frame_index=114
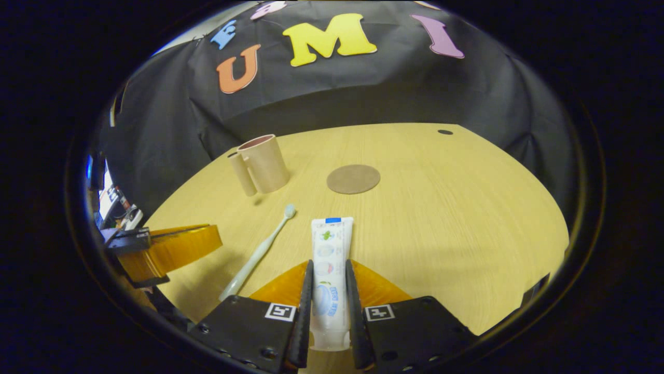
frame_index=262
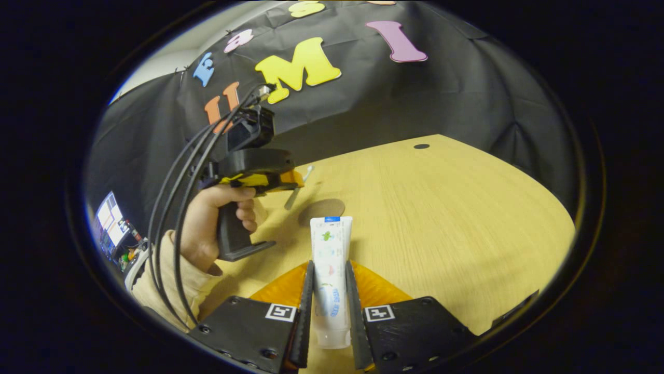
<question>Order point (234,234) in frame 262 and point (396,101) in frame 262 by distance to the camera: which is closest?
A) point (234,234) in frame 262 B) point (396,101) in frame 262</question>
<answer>A) point (234,234) in frame 262</answer>
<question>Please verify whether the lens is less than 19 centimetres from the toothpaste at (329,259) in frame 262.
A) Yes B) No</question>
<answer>A) Yes</answer>
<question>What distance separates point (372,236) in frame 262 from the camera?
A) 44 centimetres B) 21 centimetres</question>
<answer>B) 21 centimetres</answer>
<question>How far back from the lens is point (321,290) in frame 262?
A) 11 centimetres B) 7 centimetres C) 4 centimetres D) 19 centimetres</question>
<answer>A) 11 centimetres</answer>
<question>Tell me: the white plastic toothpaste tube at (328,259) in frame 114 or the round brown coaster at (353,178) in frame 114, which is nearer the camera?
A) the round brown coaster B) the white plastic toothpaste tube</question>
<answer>B) the white plastic toothpaste tube</answer>
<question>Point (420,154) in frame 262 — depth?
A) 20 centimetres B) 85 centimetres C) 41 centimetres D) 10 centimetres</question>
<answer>C) 41 centimetres</answer>
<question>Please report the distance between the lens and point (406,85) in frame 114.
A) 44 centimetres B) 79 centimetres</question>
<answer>A) 44 centimetres</answer>
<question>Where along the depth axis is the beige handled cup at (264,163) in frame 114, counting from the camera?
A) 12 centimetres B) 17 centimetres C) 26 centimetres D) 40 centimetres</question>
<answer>C) 26 centimetres</answer>
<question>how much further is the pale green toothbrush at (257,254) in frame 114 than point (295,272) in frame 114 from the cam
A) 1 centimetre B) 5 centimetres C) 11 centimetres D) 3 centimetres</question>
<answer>B) 5 centimetres</answer>
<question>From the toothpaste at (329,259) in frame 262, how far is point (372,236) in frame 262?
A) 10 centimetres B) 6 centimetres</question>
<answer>A) 10 centimetres</answer>
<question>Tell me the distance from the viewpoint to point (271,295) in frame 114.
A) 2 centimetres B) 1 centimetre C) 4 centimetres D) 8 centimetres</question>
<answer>D) 8 centimetres</answer>
